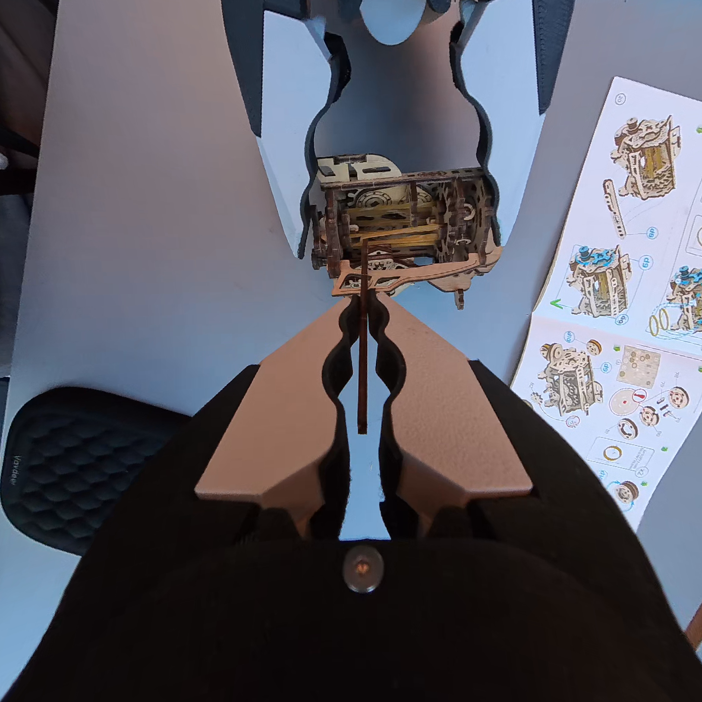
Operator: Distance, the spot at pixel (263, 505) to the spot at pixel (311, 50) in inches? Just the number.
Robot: 5.6
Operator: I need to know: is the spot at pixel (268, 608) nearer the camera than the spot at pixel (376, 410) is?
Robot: yes
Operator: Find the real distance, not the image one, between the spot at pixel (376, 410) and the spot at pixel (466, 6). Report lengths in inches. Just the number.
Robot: 8.9
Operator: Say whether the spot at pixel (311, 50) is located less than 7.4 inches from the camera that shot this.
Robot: yes
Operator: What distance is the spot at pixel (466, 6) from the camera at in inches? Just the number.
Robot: 4.5
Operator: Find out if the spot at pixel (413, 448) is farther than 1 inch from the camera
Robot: yes
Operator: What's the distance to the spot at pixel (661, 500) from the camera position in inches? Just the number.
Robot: 10.8
